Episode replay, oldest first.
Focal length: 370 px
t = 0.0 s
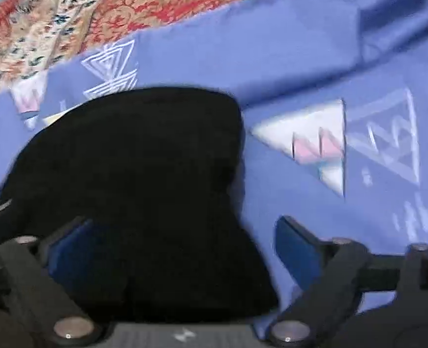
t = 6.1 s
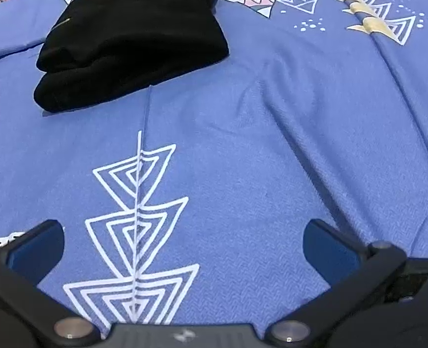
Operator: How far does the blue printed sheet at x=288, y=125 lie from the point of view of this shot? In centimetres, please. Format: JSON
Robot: {"result_cm": 28.0}
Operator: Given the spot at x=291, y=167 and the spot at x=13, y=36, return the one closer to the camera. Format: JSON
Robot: {"result": "spot at x=291, y=167"}
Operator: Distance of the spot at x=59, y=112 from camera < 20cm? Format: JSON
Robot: {"result": false}
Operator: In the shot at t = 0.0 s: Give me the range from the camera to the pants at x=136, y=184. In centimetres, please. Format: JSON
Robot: {"result_cm": 24.6}
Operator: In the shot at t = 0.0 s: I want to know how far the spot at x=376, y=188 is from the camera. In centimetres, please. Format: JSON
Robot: {"result_cm": 24.7}
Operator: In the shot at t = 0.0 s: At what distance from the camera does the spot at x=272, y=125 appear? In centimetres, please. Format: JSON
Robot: {"result_cm": 33.5}
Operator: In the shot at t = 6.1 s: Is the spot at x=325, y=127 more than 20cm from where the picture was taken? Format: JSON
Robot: {"result": true}
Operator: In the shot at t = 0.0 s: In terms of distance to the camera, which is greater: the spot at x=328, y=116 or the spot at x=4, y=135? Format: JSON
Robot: {"result": "spot at x=4, y=135"}
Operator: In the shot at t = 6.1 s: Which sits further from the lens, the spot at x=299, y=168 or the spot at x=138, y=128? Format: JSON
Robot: {"result": "spot at x=138, y=128"}
